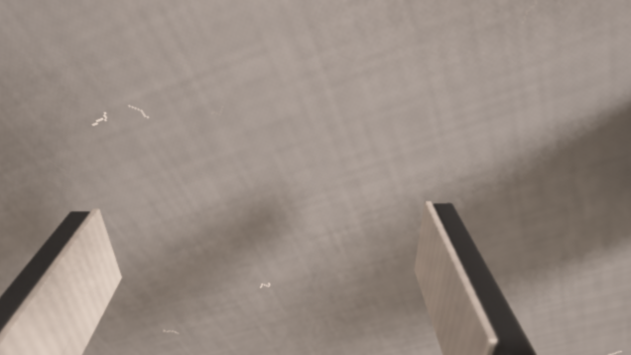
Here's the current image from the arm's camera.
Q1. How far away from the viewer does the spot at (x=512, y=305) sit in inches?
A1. 7.3

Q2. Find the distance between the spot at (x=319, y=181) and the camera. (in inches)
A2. 6.0

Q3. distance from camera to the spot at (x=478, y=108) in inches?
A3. 5.4

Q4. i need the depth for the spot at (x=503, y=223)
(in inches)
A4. 6.4

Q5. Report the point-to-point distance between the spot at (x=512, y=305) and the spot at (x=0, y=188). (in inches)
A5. 8.4

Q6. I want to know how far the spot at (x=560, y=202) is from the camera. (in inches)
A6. 6.2

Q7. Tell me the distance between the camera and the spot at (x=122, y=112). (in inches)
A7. 5.5

